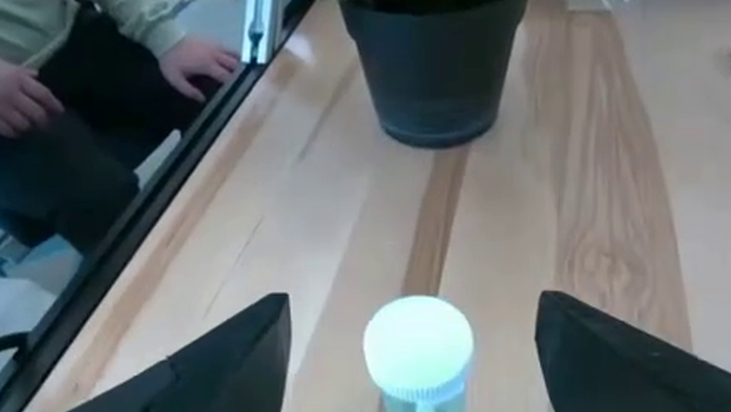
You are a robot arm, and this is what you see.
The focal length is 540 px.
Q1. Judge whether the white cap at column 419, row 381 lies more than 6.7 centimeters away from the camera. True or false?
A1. true

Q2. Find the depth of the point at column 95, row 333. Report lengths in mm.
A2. approximately 220 millimeters

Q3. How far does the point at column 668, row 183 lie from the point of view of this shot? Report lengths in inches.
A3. approximately 9.4 inches

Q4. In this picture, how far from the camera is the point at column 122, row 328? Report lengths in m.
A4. approximately 0.220 meters

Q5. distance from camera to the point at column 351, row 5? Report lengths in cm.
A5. approximately 22.6 centimeters

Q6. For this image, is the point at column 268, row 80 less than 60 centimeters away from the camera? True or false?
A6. true

